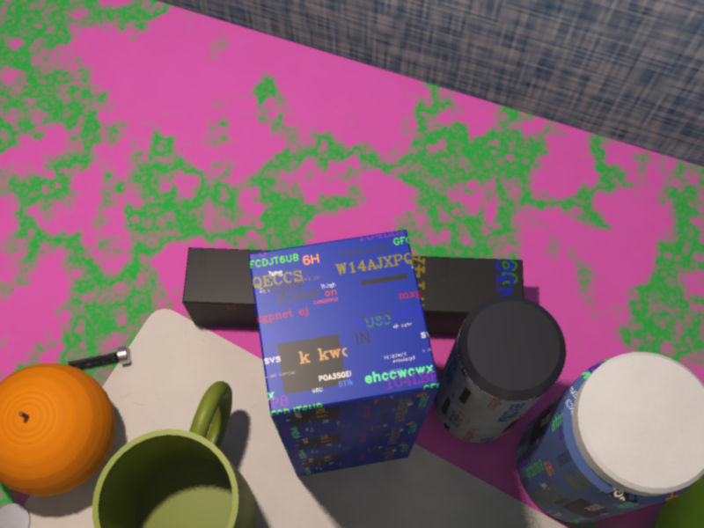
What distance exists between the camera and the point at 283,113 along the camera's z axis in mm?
619

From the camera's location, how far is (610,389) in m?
0.400

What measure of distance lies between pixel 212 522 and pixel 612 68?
0.480m

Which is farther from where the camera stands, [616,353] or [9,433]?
[616,353]

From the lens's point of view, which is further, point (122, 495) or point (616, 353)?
point (616, 353)

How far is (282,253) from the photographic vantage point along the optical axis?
1.210 ft

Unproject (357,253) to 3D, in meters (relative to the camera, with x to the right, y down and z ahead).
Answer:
(0.002, -0.004, 0.369)

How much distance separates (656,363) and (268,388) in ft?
0.605

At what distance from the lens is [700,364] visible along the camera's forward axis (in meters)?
0.555

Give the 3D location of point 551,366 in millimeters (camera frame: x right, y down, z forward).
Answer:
(96, 49, 417)

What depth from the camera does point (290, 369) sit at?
351mm

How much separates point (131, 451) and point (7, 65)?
33.0 cm

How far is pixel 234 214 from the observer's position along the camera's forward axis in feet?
1.939

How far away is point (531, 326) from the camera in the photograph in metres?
0.424

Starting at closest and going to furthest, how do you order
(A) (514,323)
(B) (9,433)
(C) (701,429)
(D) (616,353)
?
(C) (701,429) < (A) (514,323) < (B) (9,433) < (D) (616,353)

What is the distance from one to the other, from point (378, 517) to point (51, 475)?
19.0cm

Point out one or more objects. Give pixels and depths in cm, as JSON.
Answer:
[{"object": "jar", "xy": [616, 439], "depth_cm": 39.2}, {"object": "can", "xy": [498, 368], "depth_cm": 41.7}]

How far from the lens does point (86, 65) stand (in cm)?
63.3
